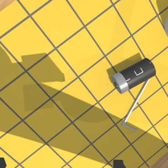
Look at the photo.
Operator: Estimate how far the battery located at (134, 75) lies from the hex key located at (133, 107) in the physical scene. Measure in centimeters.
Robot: Around 5.4 centimeters.
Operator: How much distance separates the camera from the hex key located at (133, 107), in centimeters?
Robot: Around 23.8 centimeters.
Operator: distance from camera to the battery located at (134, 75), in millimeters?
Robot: Around 205 millimeters.
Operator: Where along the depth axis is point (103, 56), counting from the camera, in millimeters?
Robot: Around 220 millimeters.
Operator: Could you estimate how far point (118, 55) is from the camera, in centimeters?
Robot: Around 22.4 centimeters.
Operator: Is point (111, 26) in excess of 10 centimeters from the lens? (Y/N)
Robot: Y.
